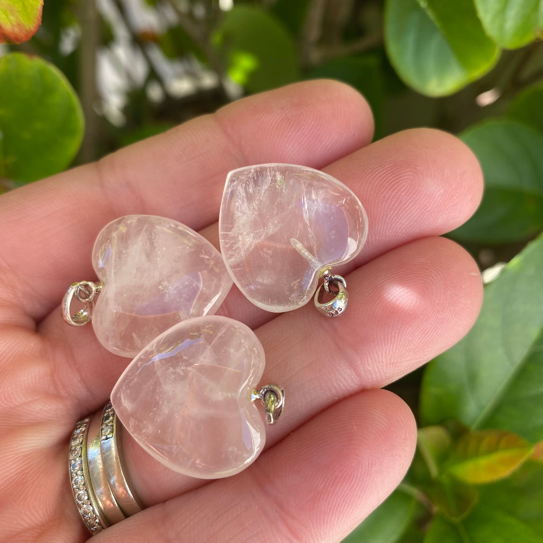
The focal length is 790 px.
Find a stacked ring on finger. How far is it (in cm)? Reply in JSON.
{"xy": [100, 472], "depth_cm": 11.1}
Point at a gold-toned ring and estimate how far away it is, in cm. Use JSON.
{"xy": [84, 480], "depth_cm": 11.1}
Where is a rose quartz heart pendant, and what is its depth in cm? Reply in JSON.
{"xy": [147, 281], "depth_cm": 11.8}
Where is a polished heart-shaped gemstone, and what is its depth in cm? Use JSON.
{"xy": [196, 397], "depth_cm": 10.9}
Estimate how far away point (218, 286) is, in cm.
11.8
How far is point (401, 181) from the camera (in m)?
0.11
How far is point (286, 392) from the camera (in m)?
0.11
